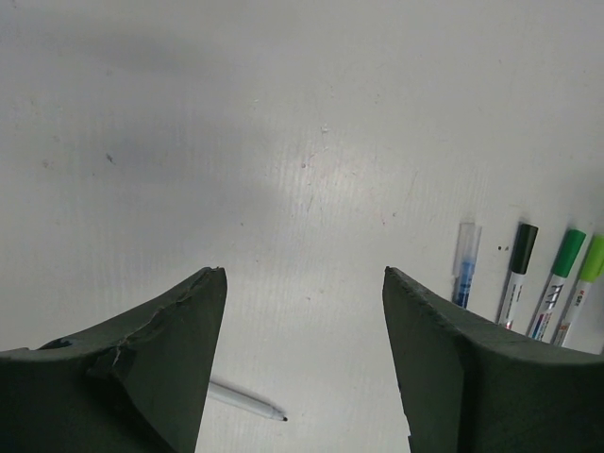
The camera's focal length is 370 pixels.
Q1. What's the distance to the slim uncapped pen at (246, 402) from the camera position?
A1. Estimated at 0.278 metres.

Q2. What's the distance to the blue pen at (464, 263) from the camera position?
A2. Estimated at 0.295 metres.

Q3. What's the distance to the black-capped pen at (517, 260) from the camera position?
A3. Estimated at 0.304 metres.

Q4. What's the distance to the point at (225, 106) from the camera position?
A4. Estimated at 0.229 metres.

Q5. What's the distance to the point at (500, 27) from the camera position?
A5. Estimated at 0.258 metres.

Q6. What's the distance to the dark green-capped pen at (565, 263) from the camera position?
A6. Estimated at 0.314 metres.

